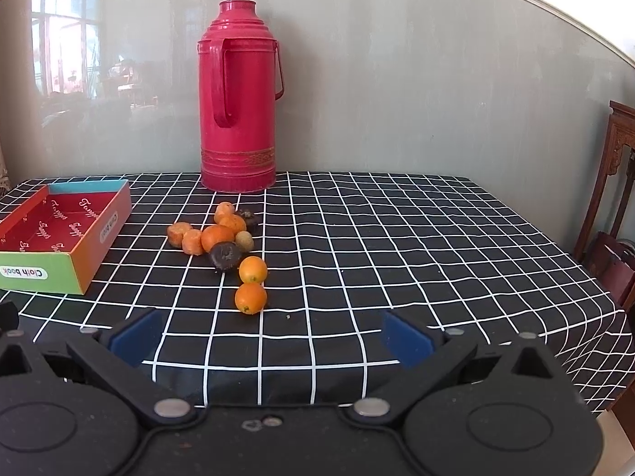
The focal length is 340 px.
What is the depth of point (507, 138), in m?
0.714
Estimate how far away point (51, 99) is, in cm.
64.9
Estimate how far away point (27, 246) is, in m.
0.415
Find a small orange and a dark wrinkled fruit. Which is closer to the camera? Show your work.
Small orange: pixel (249, 296), depth ≈ 31.9 cm
Dark wrinkled fruit: pixel (224, 255), depth ≈ 38.5 cm
Comparison: 31.9 < 38.5
Answer: small orange
